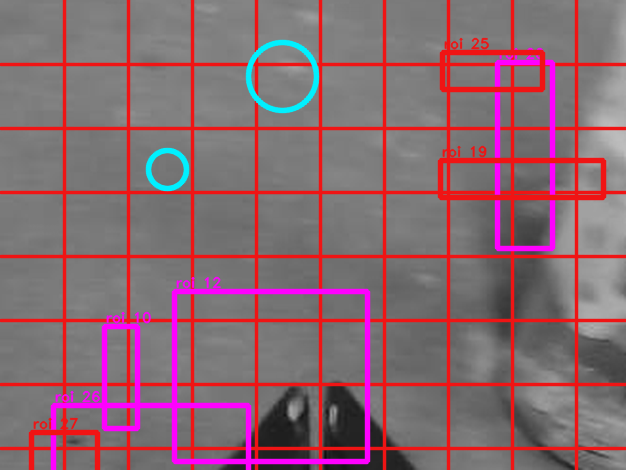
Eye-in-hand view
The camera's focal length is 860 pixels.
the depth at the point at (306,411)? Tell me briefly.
Somewhere near 12.3 centimetres.
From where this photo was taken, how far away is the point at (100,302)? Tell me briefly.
Around 30.4 centimetres.
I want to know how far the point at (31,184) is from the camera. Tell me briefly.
Close to 35.3 centimetres.
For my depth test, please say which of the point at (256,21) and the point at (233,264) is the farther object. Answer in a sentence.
It's the point at (256,21).
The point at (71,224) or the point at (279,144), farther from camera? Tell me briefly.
The point at (279,144), I'd say.
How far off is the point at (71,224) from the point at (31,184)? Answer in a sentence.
That's roughly 3.2 centimetres.
